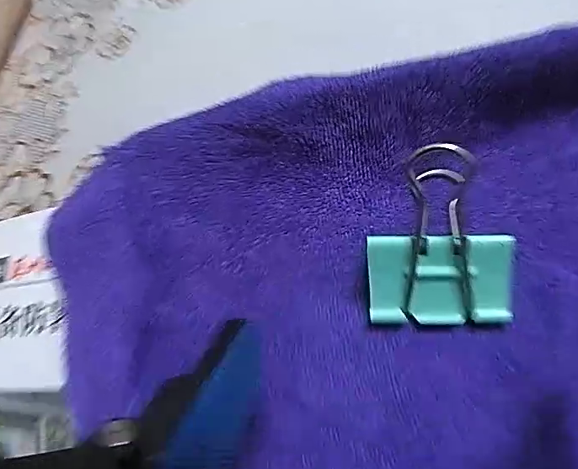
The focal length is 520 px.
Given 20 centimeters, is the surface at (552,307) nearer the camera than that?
Yes.

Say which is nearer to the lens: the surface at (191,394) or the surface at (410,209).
The surface at (191,394).

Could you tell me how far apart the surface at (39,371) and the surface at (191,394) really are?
12.3 centimeters.

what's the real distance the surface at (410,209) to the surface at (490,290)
4.0 centimeters.

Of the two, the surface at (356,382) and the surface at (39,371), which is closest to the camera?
The surface at (356,382).

